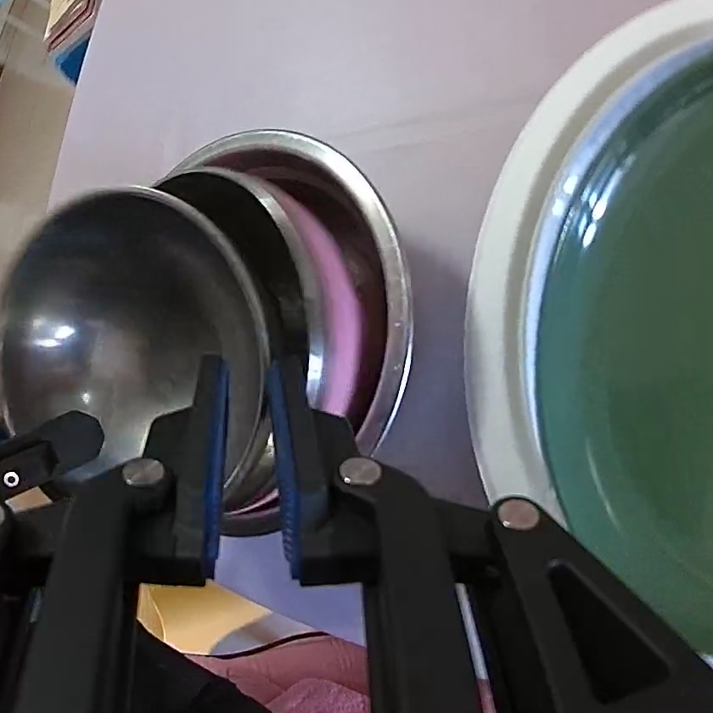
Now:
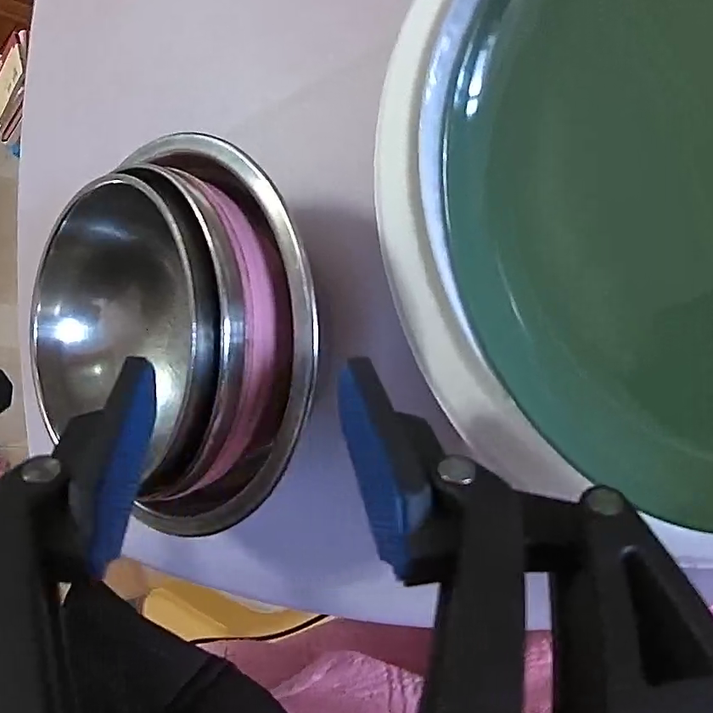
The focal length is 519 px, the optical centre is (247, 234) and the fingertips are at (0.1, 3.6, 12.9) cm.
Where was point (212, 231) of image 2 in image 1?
[295, 252]
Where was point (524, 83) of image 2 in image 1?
[645, 218]
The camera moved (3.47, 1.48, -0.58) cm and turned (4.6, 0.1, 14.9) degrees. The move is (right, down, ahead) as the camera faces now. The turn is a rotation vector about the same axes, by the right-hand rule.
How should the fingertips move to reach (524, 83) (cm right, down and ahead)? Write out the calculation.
Match in image 1: (645, 218)
Lens distortion: too large to triangulate
Estimated depth ≈ 12.5 cm
Right of the camera ≈ 7.7 cm
Down from the camera ≈ -4.2 cm
Offset = (right, down, depth) - fingertips = (7.7, -4.2, 12.5) - (0.1, 3.6, 12.9) = (7.6, -7.8, -0.4) cm
If I closed now, would that point be between the fingertips? no
